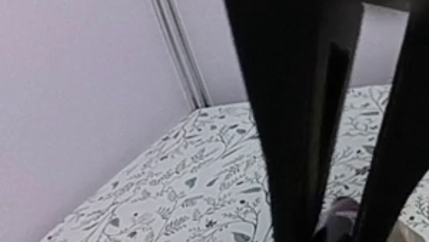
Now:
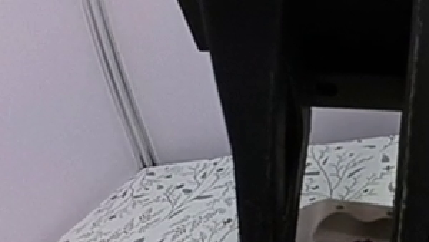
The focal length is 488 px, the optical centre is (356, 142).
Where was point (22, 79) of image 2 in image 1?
[71, 21]
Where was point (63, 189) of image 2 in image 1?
[114, 131]
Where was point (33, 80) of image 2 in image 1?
[83, 22]
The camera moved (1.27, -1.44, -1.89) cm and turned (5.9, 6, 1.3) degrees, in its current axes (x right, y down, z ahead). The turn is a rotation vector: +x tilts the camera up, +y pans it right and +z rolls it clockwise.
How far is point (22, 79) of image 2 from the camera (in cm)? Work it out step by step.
Match in image 1: (71, 21)
Lens distortion: too large to triangulate
Estimated depth ≈ 67.9 cm
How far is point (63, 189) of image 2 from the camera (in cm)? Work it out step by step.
Match in image 1: (114, 131)
Lens distortion: too large to triangulate
Estimated depth ≈ 74.2 cm
